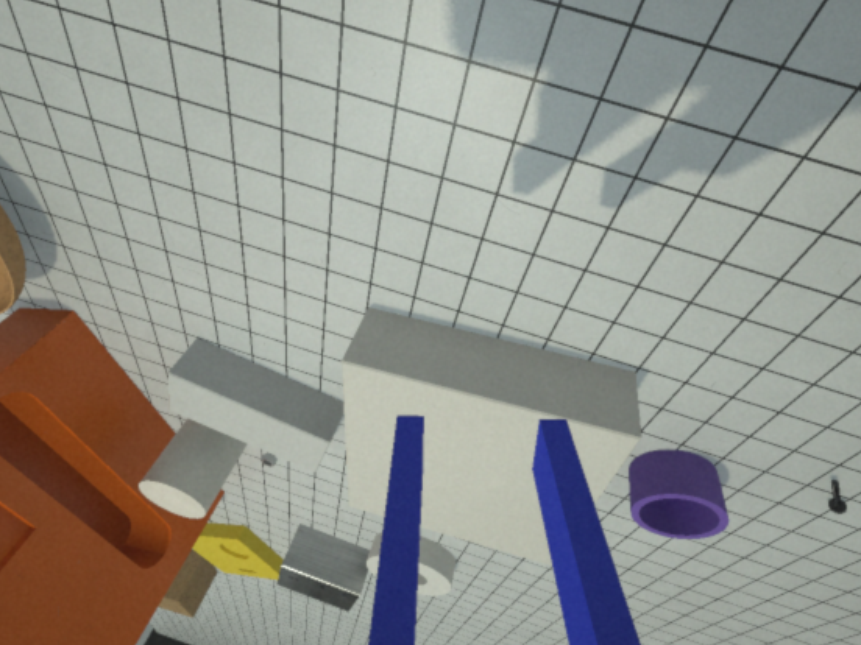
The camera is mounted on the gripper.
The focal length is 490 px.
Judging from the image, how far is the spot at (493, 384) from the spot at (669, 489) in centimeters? 10.6 centimetres
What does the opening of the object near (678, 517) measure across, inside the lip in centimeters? 3.6 centimetres
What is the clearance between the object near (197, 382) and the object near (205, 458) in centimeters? 2.5 centimetres
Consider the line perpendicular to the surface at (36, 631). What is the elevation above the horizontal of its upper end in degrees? 0°
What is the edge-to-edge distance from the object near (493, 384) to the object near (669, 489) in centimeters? 2.2 centimetres
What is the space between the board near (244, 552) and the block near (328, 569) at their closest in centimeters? 3.8 centimetres
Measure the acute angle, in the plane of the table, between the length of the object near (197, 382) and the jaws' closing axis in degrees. 21°
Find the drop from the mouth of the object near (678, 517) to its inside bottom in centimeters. 2.1 centimetres
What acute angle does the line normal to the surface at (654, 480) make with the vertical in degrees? 89°
